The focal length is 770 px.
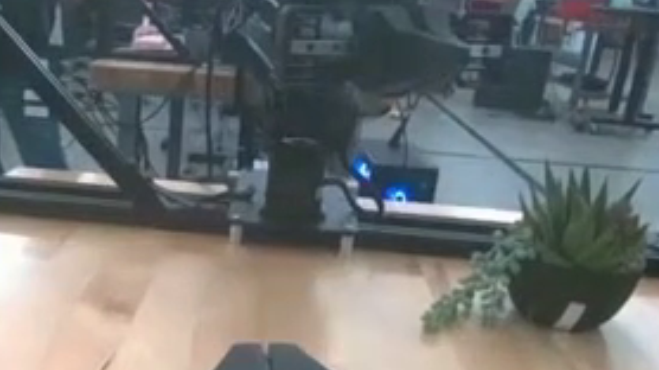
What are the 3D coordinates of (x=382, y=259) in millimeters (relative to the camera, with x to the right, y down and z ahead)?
(47, 71, 747)

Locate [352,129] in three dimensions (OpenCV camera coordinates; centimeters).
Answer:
(1.8, -5.1, 75.4)

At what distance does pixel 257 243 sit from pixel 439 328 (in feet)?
0.71

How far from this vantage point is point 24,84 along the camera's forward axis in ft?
2.34

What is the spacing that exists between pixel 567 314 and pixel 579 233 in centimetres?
6.7

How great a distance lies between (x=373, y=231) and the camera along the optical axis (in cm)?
76.6

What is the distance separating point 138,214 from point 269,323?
0.24m

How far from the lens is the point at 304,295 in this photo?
637 mm

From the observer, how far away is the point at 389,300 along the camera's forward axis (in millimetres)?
649

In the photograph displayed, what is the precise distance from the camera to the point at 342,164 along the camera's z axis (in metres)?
0.79

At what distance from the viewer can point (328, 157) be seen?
75.6cm

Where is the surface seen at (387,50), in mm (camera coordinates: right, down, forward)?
(37, -93, 573)

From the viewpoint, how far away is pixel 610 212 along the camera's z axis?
0.59 meters

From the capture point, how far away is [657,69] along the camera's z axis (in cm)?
481.9

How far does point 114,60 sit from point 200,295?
155.1 cm

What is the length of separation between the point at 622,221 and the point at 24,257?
47.0cm

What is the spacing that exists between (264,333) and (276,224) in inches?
8.01

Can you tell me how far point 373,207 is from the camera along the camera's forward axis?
845 mm
